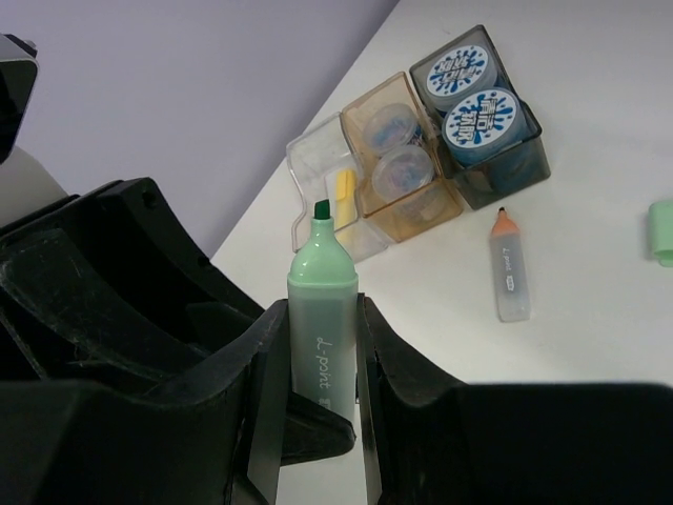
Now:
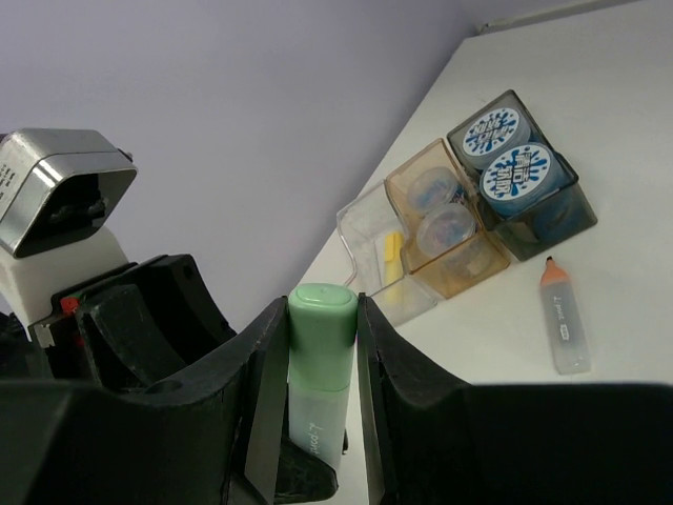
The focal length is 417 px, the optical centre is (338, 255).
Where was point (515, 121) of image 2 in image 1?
[484, 62]
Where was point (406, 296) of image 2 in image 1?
[357, 238]
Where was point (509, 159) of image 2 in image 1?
[474, 103]
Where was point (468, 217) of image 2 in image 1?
[426, 161]
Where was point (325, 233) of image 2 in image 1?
[272, 164]
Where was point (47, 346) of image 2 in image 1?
moved
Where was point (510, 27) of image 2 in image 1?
out of view
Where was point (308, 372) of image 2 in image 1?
moved
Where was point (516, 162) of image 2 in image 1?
[481, 108]
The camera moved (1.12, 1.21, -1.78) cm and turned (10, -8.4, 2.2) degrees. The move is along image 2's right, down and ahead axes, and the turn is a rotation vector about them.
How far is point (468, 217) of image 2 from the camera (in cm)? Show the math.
In image 1: (426, 161)
Lens distortion: small
Without the rotation = (426, 161) rotated by (-10, 8.4, -2.2) degrees = (487, 229)
Disparity in x = 487 − 468 = 19 px
Pixels from centre = 487 − 338 = 149 px
Depth = (focal length × move right − pixels from centre × move ahead) ÷ disparity = (417 × 1.12 − 149 × (-1.78)) ÷ 19 = (467.04 − (-265.22)) ÷ 19 = 732.26 ÷ 19 = 38.5 cm
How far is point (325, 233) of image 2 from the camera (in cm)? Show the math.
In image 1: (272, 164)
Lens distortion: small
Without the rotation = (272, 164) rotated by (-10, 8.4, -2.2) degrees = (333, 240)
Disparity in x = 333 − 325 = 8 px, too small to triangulate
Depth ≈ 67.6 cm
